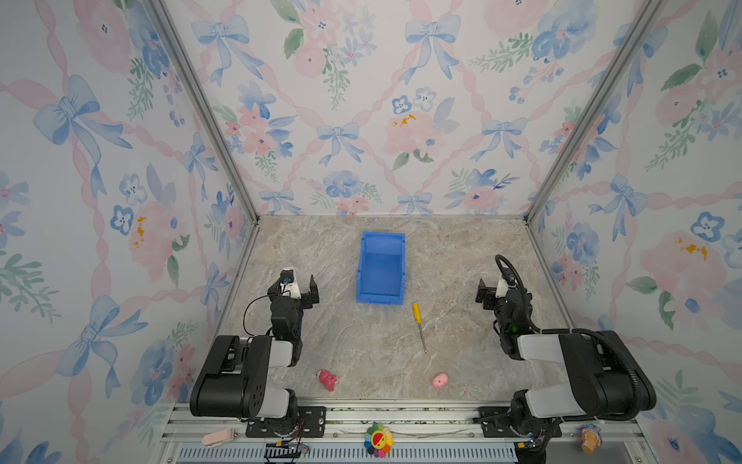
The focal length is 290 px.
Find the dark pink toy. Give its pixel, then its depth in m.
(330, 381), 0.790 m
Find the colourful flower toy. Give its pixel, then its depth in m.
(377, 432), 0.730 m
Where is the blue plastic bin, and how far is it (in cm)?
(382, 268), 107.2 cm
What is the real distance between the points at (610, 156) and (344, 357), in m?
0.979
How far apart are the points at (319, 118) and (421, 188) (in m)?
0.465
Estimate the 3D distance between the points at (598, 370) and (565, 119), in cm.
81.6
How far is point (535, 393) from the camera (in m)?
0.648
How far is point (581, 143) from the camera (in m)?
0.955
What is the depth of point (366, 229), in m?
1.188
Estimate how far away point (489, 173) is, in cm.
110.1
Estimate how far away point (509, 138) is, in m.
0.987
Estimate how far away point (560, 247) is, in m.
1.063
